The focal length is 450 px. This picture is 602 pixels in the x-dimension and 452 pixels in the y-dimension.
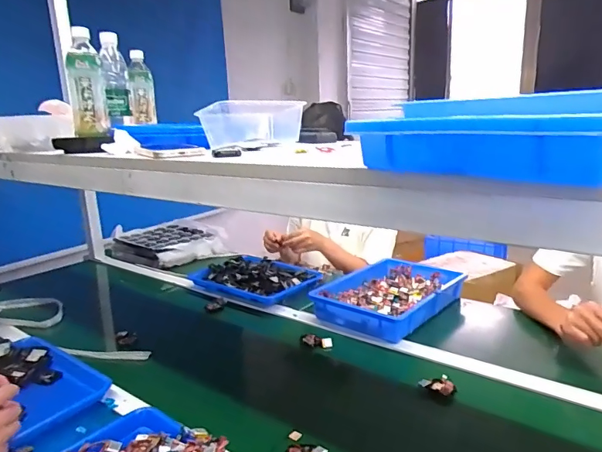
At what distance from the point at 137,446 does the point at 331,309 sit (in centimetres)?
52.3

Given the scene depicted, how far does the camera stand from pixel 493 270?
2.415m

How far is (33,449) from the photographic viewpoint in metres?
0.659

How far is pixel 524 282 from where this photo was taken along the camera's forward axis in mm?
1058

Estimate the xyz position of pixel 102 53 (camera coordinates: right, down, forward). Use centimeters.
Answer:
(-37.1, -32.3, 83.8)

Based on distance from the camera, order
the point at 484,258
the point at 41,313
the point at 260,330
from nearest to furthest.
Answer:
the point at 260,330 → the point at 41,313 → the point at 484,258

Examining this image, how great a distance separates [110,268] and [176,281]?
0.307m

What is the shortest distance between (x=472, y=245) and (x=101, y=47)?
246.3 cm

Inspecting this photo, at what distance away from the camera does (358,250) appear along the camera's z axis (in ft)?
4.555

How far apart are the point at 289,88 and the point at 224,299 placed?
6.423ft

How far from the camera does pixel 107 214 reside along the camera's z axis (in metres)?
1.531

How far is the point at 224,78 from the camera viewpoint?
2.392 meters

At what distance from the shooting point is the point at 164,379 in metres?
0.882

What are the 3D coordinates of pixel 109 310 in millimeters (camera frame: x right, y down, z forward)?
(-691, 305, 1616)

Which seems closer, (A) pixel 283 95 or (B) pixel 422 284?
(B) pixel 422 284

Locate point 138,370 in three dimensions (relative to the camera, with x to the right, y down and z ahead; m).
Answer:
(-0.314, 0.279, 0.868)

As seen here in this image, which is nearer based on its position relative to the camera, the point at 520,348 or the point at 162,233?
the point at 520,348

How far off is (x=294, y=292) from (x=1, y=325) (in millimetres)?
693

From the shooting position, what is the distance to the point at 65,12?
131.7 cm

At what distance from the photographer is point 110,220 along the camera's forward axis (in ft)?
5.102

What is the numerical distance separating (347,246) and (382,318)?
49.6cm

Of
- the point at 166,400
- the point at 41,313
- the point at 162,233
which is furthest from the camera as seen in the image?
the point at 162,233
